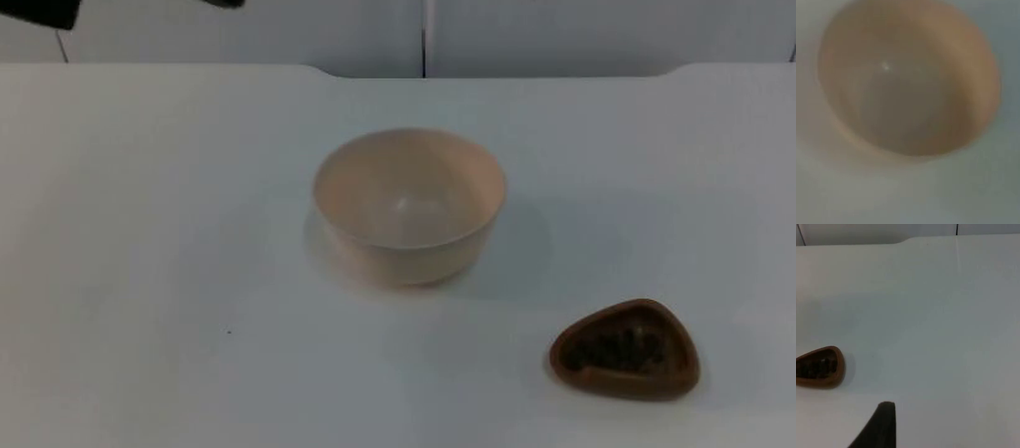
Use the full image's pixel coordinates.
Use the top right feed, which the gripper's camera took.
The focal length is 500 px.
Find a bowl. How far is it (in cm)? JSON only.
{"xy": [909, 73], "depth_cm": 46.8}
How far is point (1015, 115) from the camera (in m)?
0.484
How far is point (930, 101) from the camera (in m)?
0.464
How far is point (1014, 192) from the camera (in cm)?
45.4
